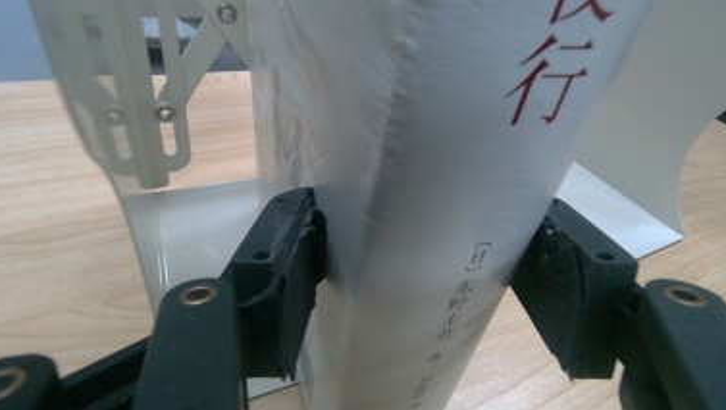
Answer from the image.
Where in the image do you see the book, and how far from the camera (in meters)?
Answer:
(441, 158), 0.06 metres
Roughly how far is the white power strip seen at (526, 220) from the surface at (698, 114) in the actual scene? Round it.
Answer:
no white power strip in this image
